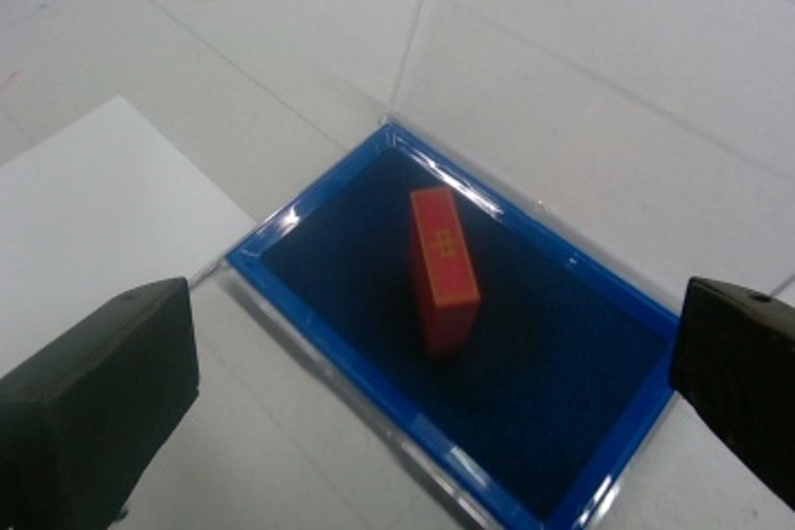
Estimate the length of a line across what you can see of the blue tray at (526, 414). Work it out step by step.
Actual span ≈ 13.1 cm
Edges: (284, 210), (633, 450)
Apparent span = sqrt((633 - 284)^2 + (450 - 210)^2) = 424 px
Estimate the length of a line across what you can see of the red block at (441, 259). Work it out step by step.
Actual span ≈ 4.4 cm
Edges: (429, 188), (457, 347)
Apparent span = sqrt((457 - 429)^2 + (347 - 188)^2) = 161 px
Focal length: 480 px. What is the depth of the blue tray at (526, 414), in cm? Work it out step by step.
Distance from the camera = focal length * actual span / apparent span = 480 * 13.1 / 424 = 14.8 cm
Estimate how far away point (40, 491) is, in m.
0.06
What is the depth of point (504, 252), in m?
0.16
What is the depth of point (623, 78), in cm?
21.7
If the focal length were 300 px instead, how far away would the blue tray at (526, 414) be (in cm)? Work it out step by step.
Distance from the camera = focal length * actual span / apparent span = 300 * 13.1 / 424 = 9.3 cm
